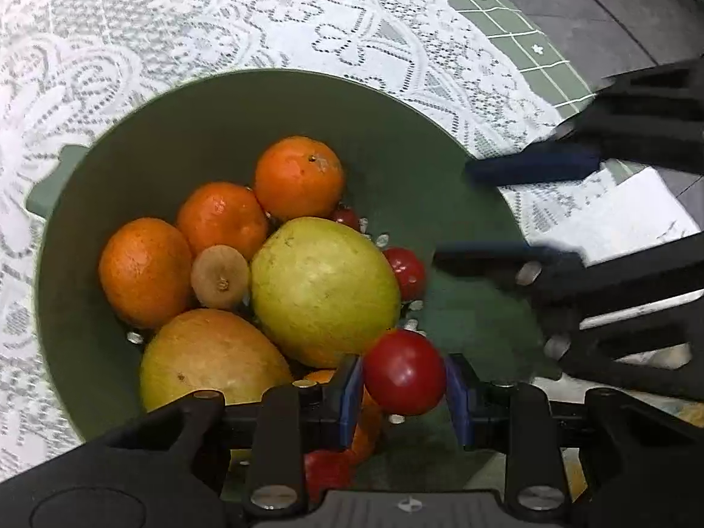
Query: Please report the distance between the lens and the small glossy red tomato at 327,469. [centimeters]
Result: Somewhere near 14.9 centimeters.
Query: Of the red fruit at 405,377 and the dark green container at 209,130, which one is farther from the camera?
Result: Looks like the dark green container.
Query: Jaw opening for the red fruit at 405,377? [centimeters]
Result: It measures about 2.9 centimeters.
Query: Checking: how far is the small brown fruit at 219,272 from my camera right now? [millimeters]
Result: Estimated at 179 millimeters.
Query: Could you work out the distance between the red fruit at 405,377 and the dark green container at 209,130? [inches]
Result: ~5.6 inches
